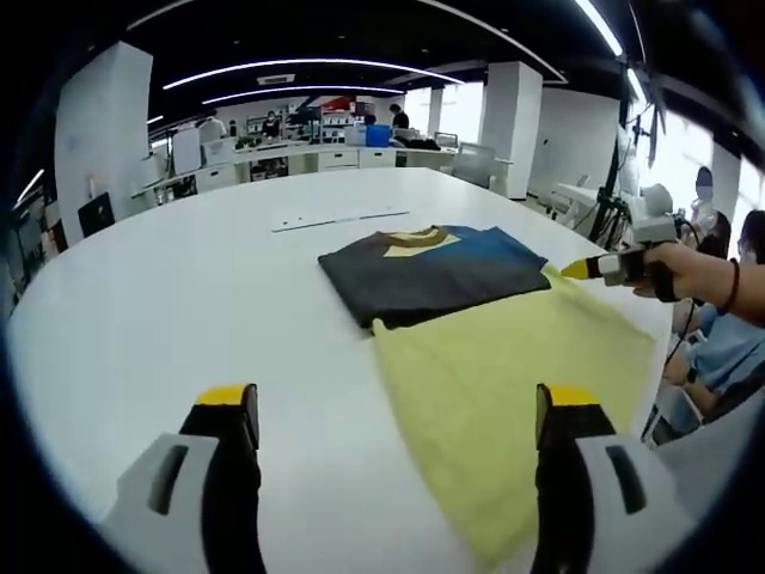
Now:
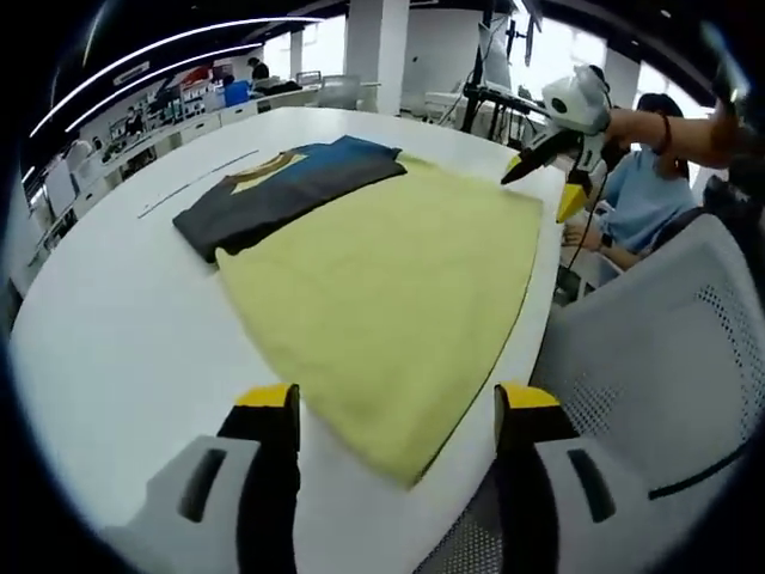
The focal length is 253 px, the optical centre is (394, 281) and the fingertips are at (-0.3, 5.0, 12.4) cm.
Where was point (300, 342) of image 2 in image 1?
[447, 443]
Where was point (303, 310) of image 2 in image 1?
[455, 413]
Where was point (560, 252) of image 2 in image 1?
[656, 393]
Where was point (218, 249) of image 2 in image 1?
[376, 319]
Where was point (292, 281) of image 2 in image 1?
[448, 381]
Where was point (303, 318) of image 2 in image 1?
[454, 421]
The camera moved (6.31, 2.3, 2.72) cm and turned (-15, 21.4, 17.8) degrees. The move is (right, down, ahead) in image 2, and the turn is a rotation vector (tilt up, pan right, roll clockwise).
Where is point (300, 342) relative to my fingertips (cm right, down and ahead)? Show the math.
Same point in image 1: (447, 443)
Lens distortion: too large to triangulate
Estimated depth ≈ 15.2 cm
Right of the camera ≈ -6.0 cm
Down from the camera ≈ 3.9 cm
Offset = (right, down, depth) − fingertips = (-6.0, 3.9, 15.2) − (-0.3, 5.0, 12.4) = (-5.7, -1.1, 2.8) cm
If I closed now, would that point be between the fingertips? no
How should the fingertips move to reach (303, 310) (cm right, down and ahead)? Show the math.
Same point in image 1: (455, 413)
Lens distortion: too large to triangulate
Estimated depth ≈ 16.9 cm
Right of the camera ≈ -6.4 cm
Down from the camera ≈ 2.0 cm
Offset = (right, down, depth) − fingertips = (-6.4, 2.0, 16.9) − (-0.3, 5.0, 12.4) = (-6.1, -3.0, 4.5) cm
If I closed now, would that point be between the fingertips? no
